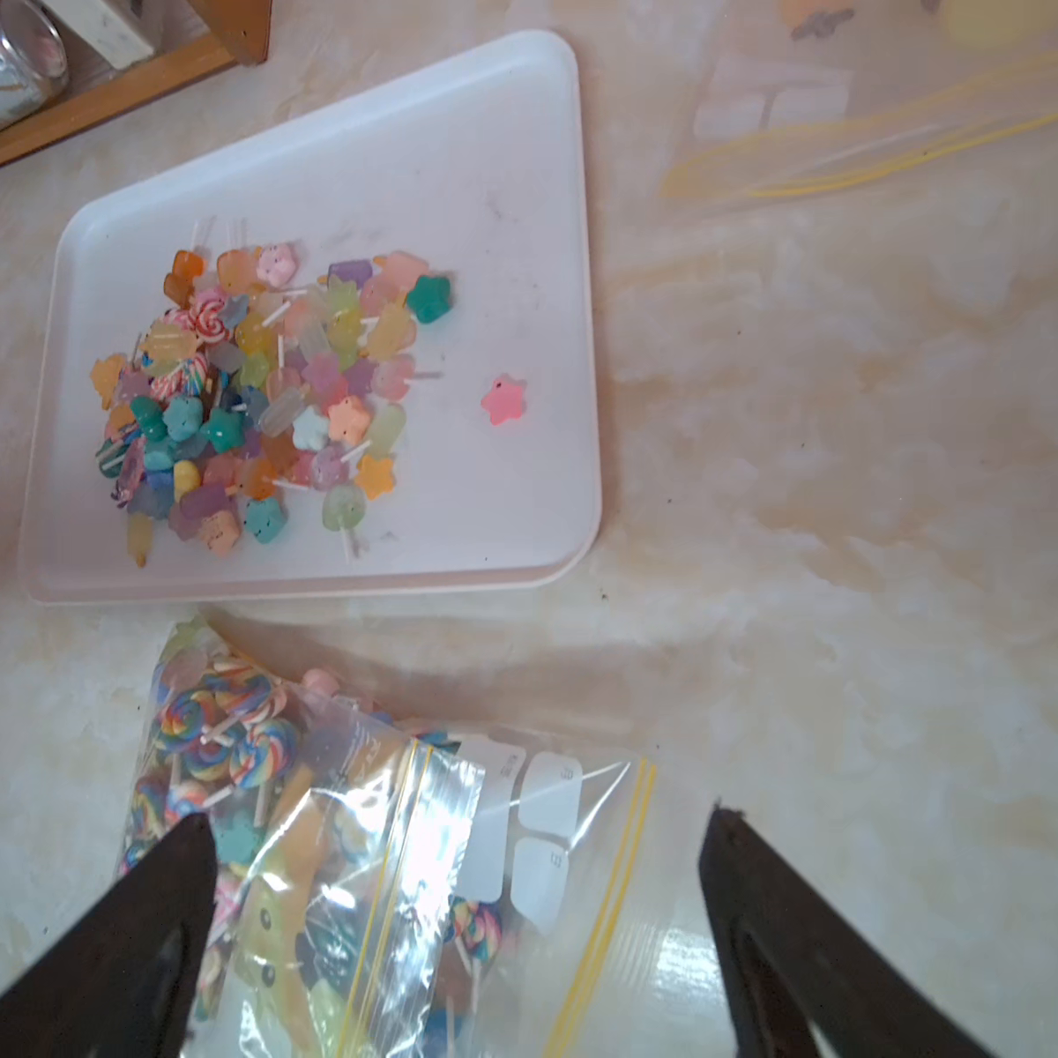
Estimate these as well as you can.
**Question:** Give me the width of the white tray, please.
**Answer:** I'd put it at 27.9cm.

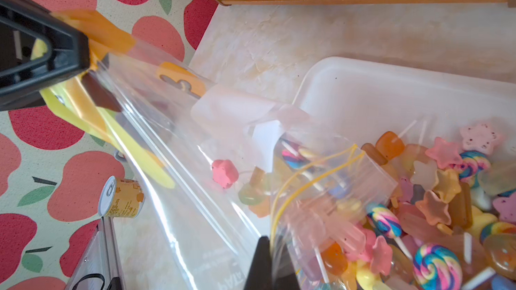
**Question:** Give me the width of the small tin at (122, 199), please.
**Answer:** I'd put it at 8.9cm.

